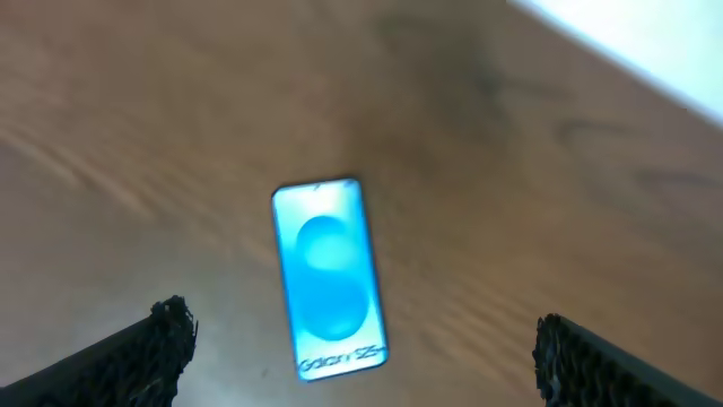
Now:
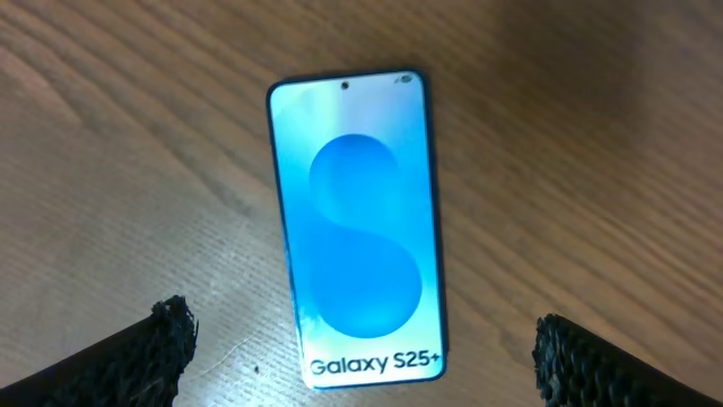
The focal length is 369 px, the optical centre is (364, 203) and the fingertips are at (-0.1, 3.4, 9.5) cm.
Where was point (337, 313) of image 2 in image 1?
[318, 325]
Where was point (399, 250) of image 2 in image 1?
[352, 282]
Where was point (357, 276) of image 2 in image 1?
[328, 300]
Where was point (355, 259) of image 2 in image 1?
[326, 289]
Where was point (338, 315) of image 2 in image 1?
[318, 326]
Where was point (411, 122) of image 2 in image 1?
[354, 208]
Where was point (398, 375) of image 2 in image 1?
[358, 365]
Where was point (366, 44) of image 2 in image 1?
[326, 165]
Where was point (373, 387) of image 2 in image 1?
[342, 376]
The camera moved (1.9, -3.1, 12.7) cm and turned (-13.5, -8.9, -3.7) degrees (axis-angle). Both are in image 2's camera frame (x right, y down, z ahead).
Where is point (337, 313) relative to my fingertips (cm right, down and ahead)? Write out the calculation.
In image 1: (318, 325)
Lens distortion: small
Corrected for the turn = (318, 325) rotated by (13.5, 8.9, 3.7) degrees = (372, 232)
Disparity in y = 232 - 313 = -81 px
Pixels from centre = 232 - 203 = 29 px
Depth = (focal length * move down - pixels from centre * move ahead) / disparity = (369 * (-3.1) - 29 * 12.7) / (-81) = (-1143.9 - 368.3) / (-81) = -1512.2 / (-81) = 18.7 cm
Right of the camera = (x - centre x) * depth / focal length = (337 - 364) * 18.7 / 369 = -1.4 cm
Down from the camera = (y - centre y) * depth / focal length = (313 - 203) * 18.7 / 369 = 5.6 cm
From the fingertips = (right, down, depth) - fingertips = (-1.4, 5.6, 18.7) - (-0.1, 3.4, 9.5) = (-1.3, 2.2, 9.2) cm
Between the fingers? no
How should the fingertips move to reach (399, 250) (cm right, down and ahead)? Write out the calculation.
In image 1: (352, 282)
Lens distortion: small
Corrected for the turn = (352, 282) rotated by (13.5, 8.9, 3.7) degrees = (407, 195)
Disparity in y = 195 - 250 = -55 px
Pixels from centre = 195 - 203 = -8 px
Depth = (focal length * move down - pixels from centre * move ahead) / disparity = (369 * (-3.1) - (-8) * 12.7) / (-55) = (-1143.9 - (-101.6)) / (-55) = -1042.3 / (-55) = 19.0 cm
Right of the camera = (x - centre x) * depth / focal length = (399 - 364) * 19.0 / 369 = 1.8 cm
Down from the camera = (y - centre y) * depth / focal length = (250 - 203) * 19.0 / 369 = 2.4 cm
From the fingertips = (right, down, depth) - fingertips = (1.8, 2.4, 19.0) - (-0.1, 3.4, 9.5) = (1.9, -1.0, 9.5) cm
Between the fingers? no
